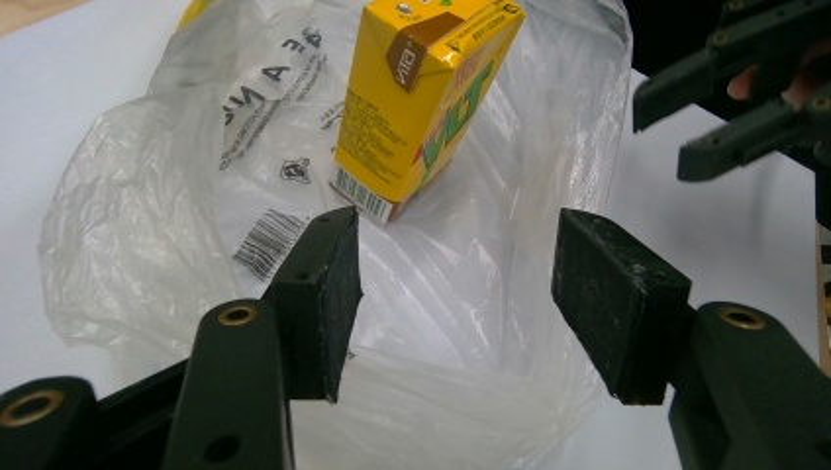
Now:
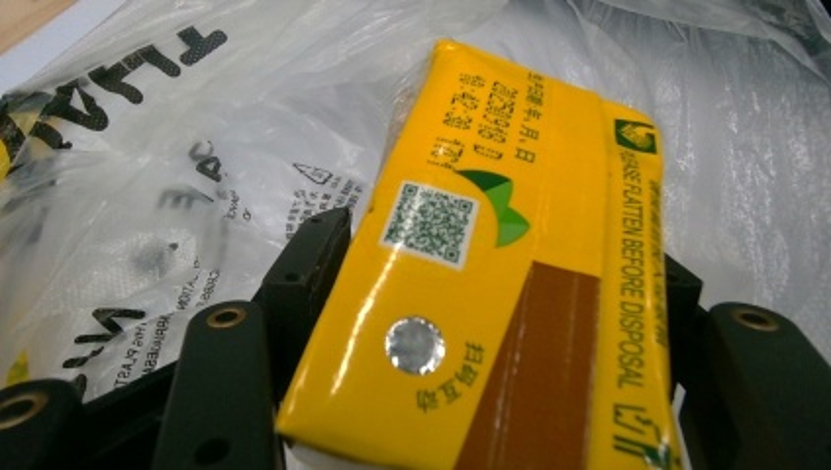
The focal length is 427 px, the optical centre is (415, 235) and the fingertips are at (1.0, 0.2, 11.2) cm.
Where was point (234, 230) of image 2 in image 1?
[323, 70]
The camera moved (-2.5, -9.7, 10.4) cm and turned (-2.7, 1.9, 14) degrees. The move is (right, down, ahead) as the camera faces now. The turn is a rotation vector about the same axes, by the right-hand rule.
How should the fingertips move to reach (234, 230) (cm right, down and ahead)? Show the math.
Same point in image 1: (323, 70)
Lens distortion: small
With the camera's turn undone = (323, 70) rotated by (2.7, -1.9, -14) degrees = (266, 75)
Parallax in y = 75 - 230 = -155 px
Pixels from centre = 75 - 235 = -160 px
Depth = (focal length * move down - pixels from centre * move ahead) / parallax = (427 * (-9.7) - (-160) * 10.4) / (-155) = (-4141.9 - (-1664)) / (-155) = -2477.9 / (-155) = 16.0 cm
Right of the camera = (x - centre x) * depth / focal length = (234 - 415) * 16.0 / 427 = -6.8 cm
Down from the camera = (y - centre y) * depth / focal length = (230 - 235) * 16.0 / 427 = -0.2 cm
From the fingertips = (right, down, depth) - fingertips = (-6.8, -0.2, 16.0) - (1.0, 0.2, 11.2) = (-7.8, -0.4, 4.8) cm
If I closed now, would that point be between the fingertips? no
